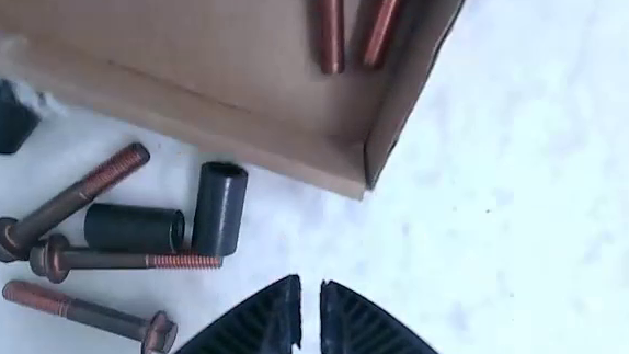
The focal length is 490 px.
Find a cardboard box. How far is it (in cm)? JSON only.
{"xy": [191, 49], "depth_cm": 17.0}
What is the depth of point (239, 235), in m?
0.20
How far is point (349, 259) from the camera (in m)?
0.20
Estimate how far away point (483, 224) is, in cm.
19.6
